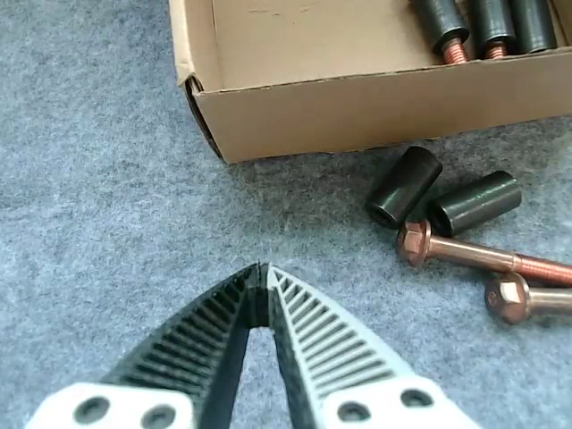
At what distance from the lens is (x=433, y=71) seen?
0.134 metres

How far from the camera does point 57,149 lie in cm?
19.6

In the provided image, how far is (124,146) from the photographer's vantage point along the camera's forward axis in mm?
195

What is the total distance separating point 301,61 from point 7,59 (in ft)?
0.515

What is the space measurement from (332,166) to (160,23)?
122 millimetres

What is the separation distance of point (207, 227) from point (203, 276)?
2.2 centimetres

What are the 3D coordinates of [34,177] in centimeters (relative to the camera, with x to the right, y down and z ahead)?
(-12.0, -1.7, 19.3)

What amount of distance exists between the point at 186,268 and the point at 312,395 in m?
0.110

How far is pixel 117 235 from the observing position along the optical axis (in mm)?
182

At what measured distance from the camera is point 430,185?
0.172m

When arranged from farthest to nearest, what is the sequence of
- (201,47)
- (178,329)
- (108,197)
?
1. (108,197)
2. (201,47)
3. (178,329)

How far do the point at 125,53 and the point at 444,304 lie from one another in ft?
0.644

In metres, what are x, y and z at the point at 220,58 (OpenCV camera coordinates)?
(-0.033, -0.078, 0.204)

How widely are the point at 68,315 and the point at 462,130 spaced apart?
191mm

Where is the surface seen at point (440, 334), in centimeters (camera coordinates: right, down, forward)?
(6.2, 4.9, 16.3)

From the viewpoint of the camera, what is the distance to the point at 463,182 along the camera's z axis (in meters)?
0.180

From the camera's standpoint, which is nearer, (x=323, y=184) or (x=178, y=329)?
(x=178, y=329)

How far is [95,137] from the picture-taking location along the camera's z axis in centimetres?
19.7

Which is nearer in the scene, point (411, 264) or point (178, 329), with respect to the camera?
point (178, 329)

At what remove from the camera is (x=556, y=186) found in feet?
0.582

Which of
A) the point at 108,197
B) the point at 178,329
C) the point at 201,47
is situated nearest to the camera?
the point at 178,329

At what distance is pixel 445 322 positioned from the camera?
0.538 feet
